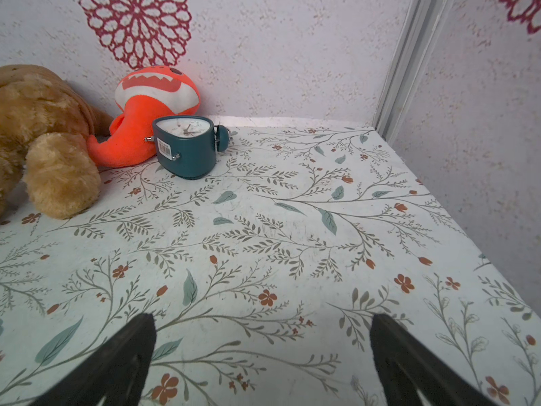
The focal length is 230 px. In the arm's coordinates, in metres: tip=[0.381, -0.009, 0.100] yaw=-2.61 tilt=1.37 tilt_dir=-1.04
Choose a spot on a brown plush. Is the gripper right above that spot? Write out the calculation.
Brown plush: pixel (19, 116)
Spot straight below the gripper: (263, 395)
Gap right in the picture: about -0.279 m
Gap up in the picture: about 0.207 m
Picture right, in the arm's axes = (cos(yaw), sin(yaw)) = (cos(-2.61), sin(-2.61)) = (-0.862, -0.507)
Picture up, in the arm's axes = (-sin(yaw), cos(yaw)) = (0.507, -0.862)
Move = gap right * picture right + gap up * picture up = -0.279 * (-0.862, -0.507) + 0.207 * (0.507, -0.862) = (0.345, -0.037) m
Target = tip + move = (0.381, -0.009) + (0.345, -0.037) = (0.726, -0.046) m
Distance to move = sqrt(0.345^2 + (-0.037)^2) = 0.347 m
Lined up (within 0.02 m)? 0.347 >= 0.02, so no
